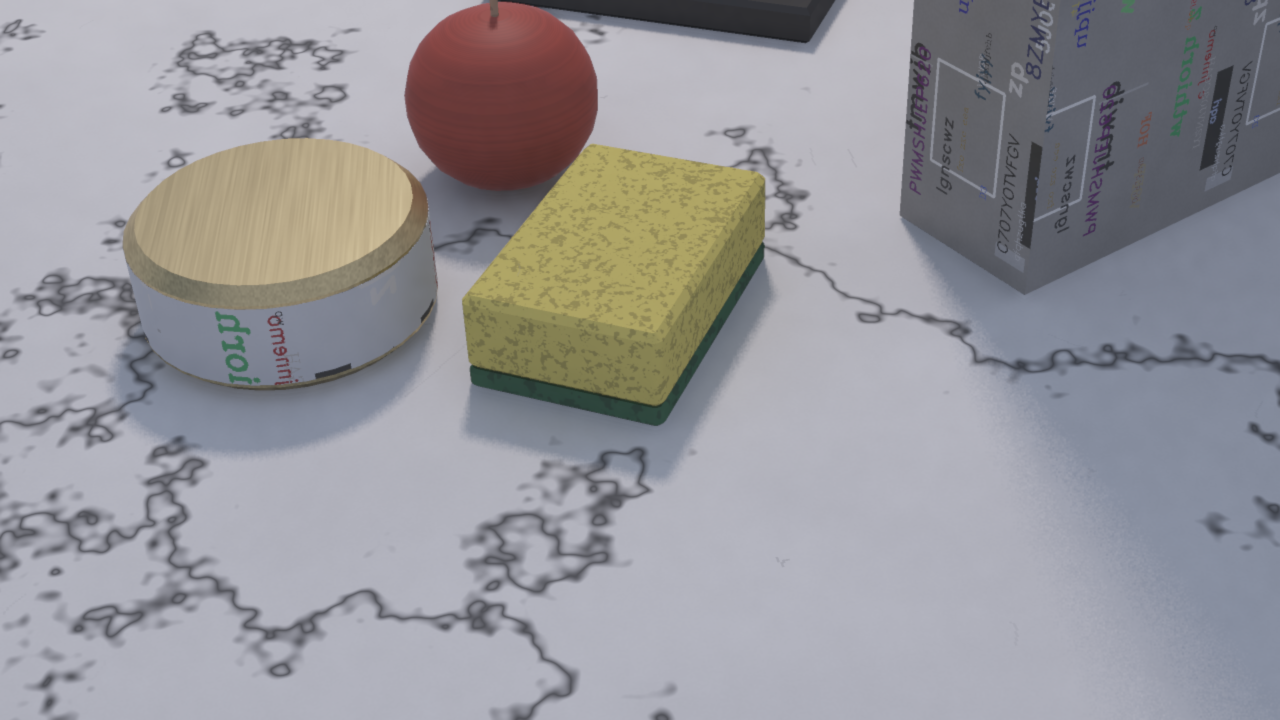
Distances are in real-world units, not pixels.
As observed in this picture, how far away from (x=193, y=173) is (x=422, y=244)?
74 millimetres

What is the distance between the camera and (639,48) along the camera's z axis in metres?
0.64

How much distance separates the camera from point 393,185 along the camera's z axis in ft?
1.64

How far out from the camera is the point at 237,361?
0.47m

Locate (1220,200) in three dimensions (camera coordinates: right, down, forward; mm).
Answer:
(179, -49, 541)

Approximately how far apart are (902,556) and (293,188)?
203 millimetres

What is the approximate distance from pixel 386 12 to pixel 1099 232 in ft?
0.96

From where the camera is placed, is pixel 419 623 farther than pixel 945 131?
No

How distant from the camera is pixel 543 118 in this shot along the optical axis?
20.82 inches

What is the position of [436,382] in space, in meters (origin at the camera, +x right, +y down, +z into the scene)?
(-0.056, 0.006, 0.482)

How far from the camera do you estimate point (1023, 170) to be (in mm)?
486

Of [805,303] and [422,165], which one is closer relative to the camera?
[805,303]

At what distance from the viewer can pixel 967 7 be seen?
480 mm

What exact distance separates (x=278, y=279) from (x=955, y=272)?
0.20 meters

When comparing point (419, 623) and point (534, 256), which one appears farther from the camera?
point (534, 256)

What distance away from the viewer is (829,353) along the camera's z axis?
0.49m

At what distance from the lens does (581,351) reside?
457 millimetres
